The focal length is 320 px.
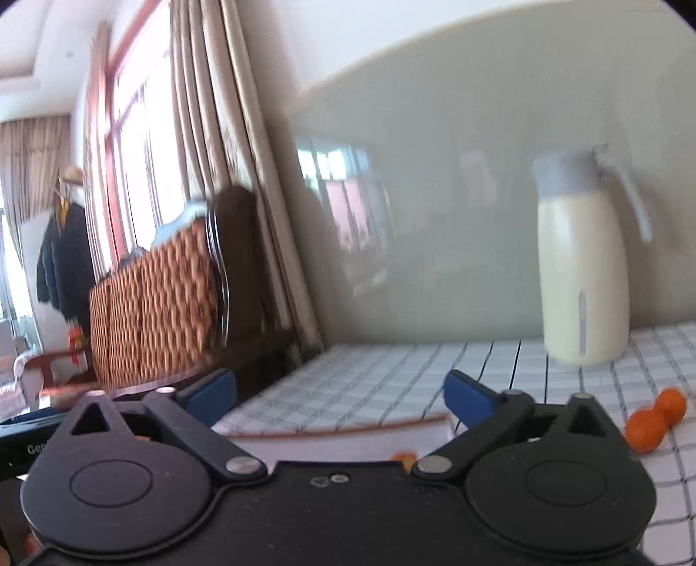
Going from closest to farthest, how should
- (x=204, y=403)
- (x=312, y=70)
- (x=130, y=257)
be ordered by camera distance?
1. (x=204, y=403)
2. (x=312, y=70)
3. (x=130, y=257)

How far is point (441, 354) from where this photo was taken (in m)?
0.514

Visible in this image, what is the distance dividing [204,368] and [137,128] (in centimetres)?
161.3

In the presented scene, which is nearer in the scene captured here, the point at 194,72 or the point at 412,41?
the point at 412,41

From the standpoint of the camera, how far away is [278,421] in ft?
1.366

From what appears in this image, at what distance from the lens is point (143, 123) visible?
1.244 m

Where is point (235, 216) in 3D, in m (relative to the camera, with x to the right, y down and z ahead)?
(-0.225, -0.169, 0.655)

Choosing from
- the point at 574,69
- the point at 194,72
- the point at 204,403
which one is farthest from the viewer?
the point at 194,72

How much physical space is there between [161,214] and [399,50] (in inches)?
48.87

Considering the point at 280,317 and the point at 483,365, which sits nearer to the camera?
the point at 483,365

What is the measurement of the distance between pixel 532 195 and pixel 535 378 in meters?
0.281

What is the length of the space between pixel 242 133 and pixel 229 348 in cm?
49.0

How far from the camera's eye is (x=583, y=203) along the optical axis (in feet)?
0.952

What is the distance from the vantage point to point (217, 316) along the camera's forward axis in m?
0.632

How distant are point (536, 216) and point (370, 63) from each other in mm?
425

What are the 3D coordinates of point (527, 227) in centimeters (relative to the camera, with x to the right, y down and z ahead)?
(29.6, -10.9, 44.9)

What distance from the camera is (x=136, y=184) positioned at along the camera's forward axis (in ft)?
4.717

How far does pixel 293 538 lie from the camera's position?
3.9 cm

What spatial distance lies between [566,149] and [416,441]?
1.539ft

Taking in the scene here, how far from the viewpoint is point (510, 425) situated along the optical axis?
68 mm

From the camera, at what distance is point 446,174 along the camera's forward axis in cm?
50.7

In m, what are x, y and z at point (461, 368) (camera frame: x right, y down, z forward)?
(0.176, 0.107, 0.444)

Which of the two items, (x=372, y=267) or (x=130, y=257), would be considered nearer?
(x=372, y=267)
